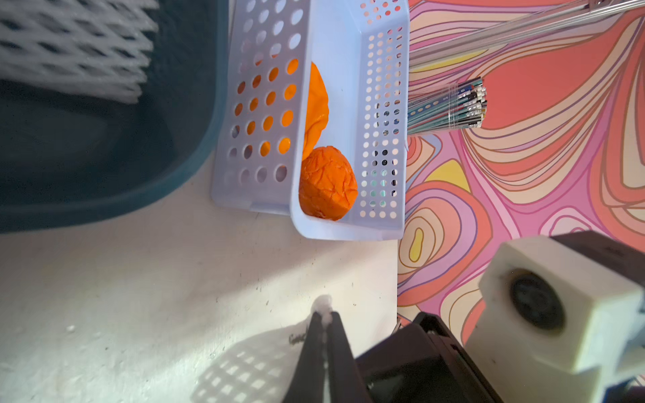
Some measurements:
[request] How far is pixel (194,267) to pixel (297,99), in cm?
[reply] 11.9 cm.
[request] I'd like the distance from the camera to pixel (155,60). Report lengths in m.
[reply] 0.099 m.
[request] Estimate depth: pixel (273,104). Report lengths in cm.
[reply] 13.2 cm.
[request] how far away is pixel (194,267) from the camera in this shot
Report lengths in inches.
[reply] 5.8 in.
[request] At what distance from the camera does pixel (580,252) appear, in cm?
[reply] 9.1 cm.
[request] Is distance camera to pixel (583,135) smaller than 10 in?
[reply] No.
